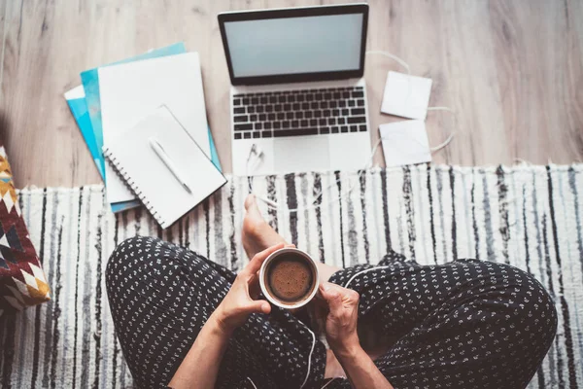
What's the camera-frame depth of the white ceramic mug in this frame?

103cm

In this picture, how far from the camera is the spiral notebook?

135cm

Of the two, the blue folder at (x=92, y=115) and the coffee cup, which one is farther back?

The blue folder

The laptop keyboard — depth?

139cm

